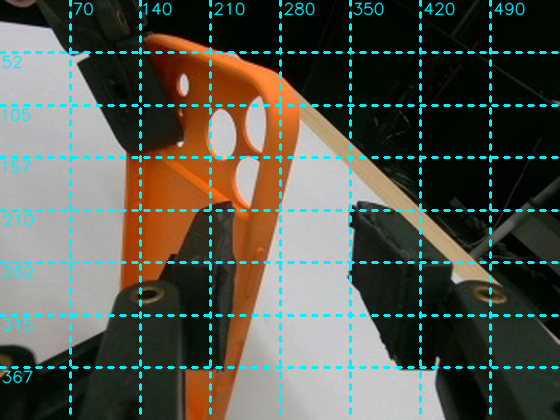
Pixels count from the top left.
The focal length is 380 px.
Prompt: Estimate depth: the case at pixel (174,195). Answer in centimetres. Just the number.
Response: 15.1

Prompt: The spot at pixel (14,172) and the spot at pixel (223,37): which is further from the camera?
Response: spot at pixel (223,37)

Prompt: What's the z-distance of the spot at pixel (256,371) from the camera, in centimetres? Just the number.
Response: 23.2

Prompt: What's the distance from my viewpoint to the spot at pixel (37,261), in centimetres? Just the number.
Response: 22.1

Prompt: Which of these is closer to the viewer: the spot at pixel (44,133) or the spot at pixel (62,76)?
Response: spot at pixel (44,133)

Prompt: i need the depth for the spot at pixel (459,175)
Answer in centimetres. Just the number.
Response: 163.6

